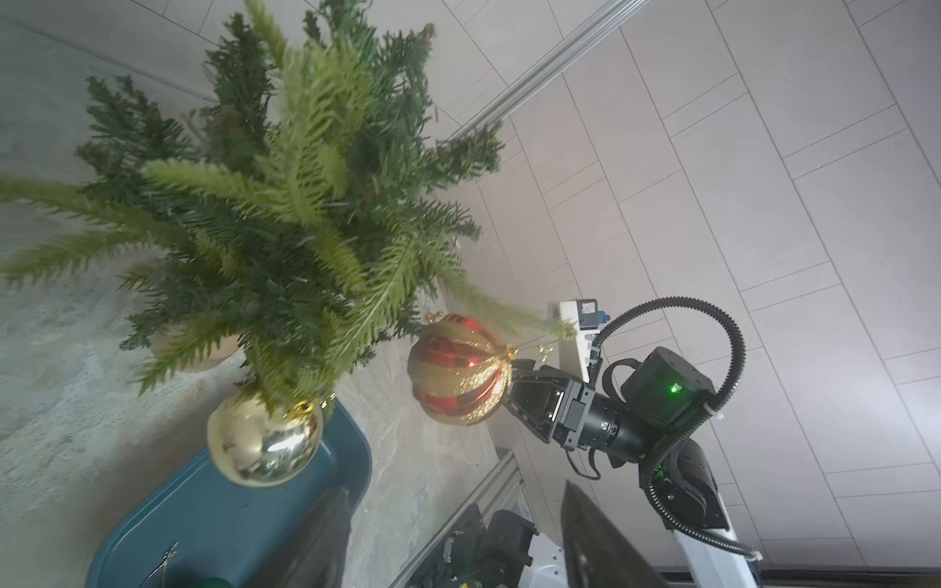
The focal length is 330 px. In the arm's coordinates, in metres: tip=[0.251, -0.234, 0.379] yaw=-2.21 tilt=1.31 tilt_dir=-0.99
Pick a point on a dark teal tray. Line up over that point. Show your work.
Dark teal tray: pixel (227, 523)
Going straight down, the gripper lands at: (120, 555)
Offset right in the image ≈ 0.076 m
Offset up in the image ≈ 0.029 m
Image right, in the arm's axes = (cos(yaw), sin(yaw)) = (cos(-2.21), sin(-2.21)) = (-0.597, -0.803)
Image up, in the arm's axes = (-sin(yaw), cos(yaw)) = (0.803, -0.597)
Move = offset right * image right + offset up * image up = 0.076 * (-0.597, -0.803) + 0.029 * (0.803, -0.597) = (-0.022, -0.078) m
Target = tip + move = (0.251, -0.234) + (-0.022, -0.078) = (0.229, -0.312) m
Length of the move = sqrt((-0.022)^2 + (-0.078)^2) = 0.081 m
Lined up already (within 0.02 m)? 0.081 >= 0.02, so no
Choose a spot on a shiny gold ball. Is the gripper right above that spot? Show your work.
Shiny gold ball: pixel (262, 446)
Going straight down, the gripper lands at: (120, 555)
Offset right in the image ≈ -0.009 m (measured parallel to the ground, though from here the point appears right of the landing spot)
Offset up in the image ≈ 0.034 m
Image right, in the arm's axes = (cos(yaw), sin(yaw)) = (cos(-2.21), sin(-2.21)) = (-0.597, -0.803)
Image up, in the arm's axes = (-sin(yaw), cos(yaw)) = (0.803, -0.597)
Move = offset right * image right + offset up * image up = -0.009 * (-0.597, -0.803) + 0.034 * (0.803, -0.597) = (0.033, -0.013) m
Target = tip + move = (0.251, -0.234) + (0.033, -0.013) = (0.284, -0.247) m
Length of the move = sqrt(0.033^2 + (-0.013)^2) = 0.035 m
Lined up (within 0.02 m)? 0.035 >= 0.02, so no
